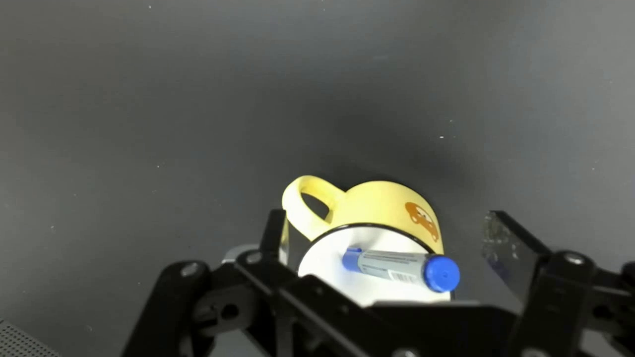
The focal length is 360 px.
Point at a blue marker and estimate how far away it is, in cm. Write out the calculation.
Position in the image: (428, 270)
Opposite edges: (397, 281), (404, 252)
Apparent span = sqrt((404 - 397)^2 + (281 - 252)^2) = 30 px
Real span: about 1.6 cm
Depth = focal length * real span / apparent span = 360 * 1.6 / 30 = 19.2 cm
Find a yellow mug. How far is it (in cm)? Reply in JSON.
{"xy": [380, 204], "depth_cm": 23.3}
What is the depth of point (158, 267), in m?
0.38
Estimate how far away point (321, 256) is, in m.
0.22
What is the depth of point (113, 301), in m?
0.41
